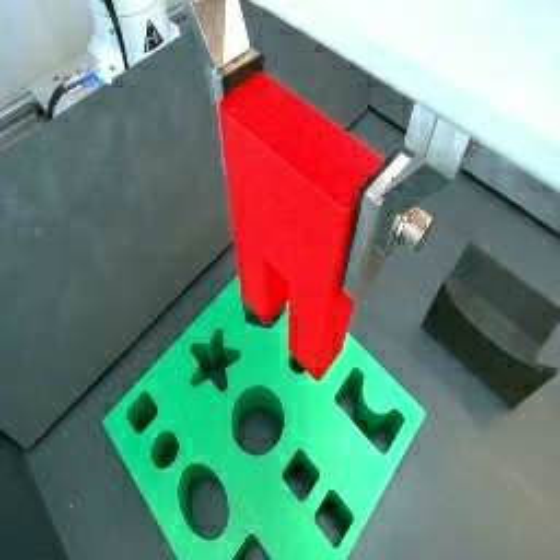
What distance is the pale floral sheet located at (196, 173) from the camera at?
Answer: I don't see a pale floral sheet.
Find a green board and give the pixel.
Answer: (149, 401)
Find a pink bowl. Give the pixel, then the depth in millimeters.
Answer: There isn't a pink bowl in this view.
